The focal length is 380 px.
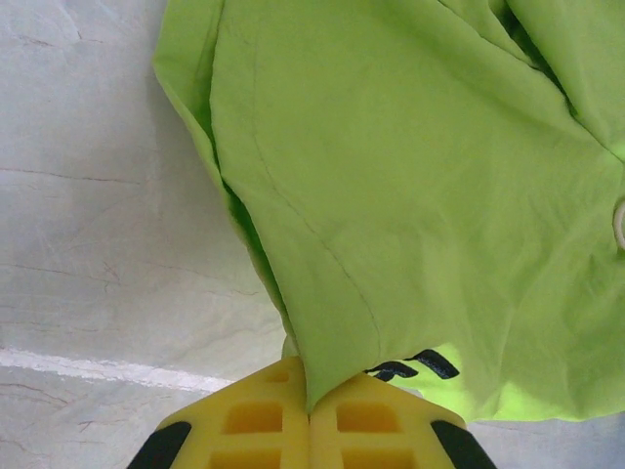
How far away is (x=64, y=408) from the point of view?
0.163 metres

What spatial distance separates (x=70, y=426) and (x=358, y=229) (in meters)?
0.159

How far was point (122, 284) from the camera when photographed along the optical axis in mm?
167

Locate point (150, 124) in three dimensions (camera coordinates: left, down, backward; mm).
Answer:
(67, -48, -163)

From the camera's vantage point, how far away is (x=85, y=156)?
0.505ft

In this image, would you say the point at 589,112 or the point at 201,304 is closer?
the point at 201,304

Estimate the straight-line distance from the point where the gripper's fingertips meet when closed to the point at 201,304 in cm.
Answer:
10.5

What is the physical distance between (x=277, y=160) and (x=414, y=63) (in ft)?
0.329

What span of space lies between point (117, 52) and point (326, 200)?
0.111m

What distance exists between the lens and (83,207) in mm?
156

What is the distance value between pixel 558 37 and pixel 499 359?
20.3 cm

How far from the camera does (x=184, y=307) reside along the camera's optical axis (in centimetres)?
18.0

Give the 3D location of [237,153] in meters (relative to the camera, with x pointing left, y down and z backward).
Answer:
(0.030, -0.035, -0.166)

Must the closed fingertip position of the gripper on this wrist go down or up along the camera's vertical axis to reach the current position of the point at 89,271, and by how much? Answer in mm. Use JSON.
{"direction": "up", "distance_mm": 20}

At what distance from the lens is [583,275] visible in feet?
0.956

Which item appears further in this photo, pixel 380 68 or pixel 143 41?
pixel 380 68

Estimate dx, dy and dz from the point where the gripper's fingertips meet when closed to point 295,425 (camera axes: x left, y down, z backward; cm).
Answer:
(0.3, -0.4, 3.0)

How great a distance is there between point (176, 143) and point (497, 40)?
19.4cm

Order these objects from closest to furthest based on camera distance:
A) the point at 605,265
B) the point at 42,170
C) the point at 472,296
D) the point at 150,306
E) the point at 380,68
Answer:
the point at 42,170 < the point at 150,306 < the point at 380,68 < the point at 472,296 < the point at 605,265

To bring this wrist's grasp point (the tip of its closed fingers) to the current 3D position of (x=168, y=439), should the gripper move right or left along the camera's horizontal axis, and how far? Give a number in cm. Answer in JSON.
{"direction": "left", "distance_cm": 2.2}

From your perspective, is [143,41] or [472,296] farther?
[472,296]

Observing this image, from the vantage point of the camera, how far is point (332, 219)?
19.3 centimetres

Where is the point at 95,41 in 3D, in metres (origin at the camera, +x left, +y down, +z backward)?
(0.084, -0.077, -0.150)

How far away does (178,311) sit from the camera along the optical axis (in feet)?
0.588

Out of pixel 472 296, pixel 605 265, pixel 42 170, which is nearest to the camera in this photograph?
pixel 42 170

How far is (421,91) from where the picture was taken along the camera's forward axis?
218mm
